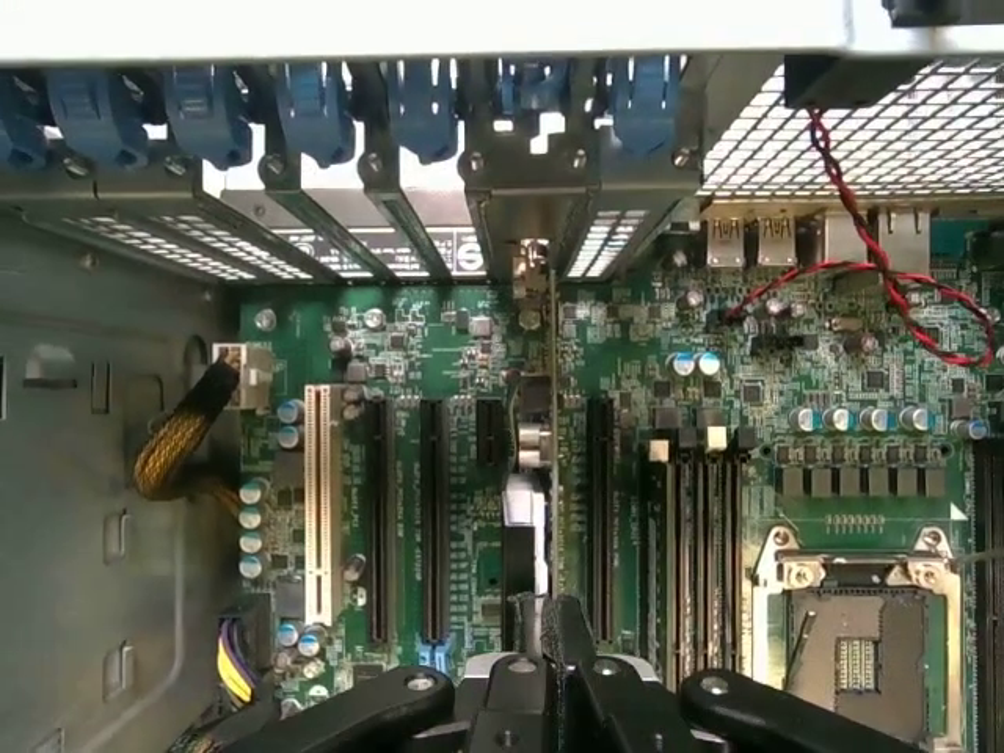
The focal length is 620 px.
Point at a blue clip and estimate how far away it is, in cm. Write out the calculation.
Pixel: (314, 112)
Opposite edges: (283, 119), (346, 108)
Apparent span = √((346 - 283)² + (119 - 108)²) = 64 px
Real span ≈ 1.1 cm
Distance from the camera = focal length · real span / apparent span = 620 · 1.1 / 64 = 10.7 cm
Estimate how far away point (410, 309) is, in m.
0.234
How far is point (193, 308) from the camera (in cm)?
21.7
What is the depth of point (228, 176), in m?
0.130
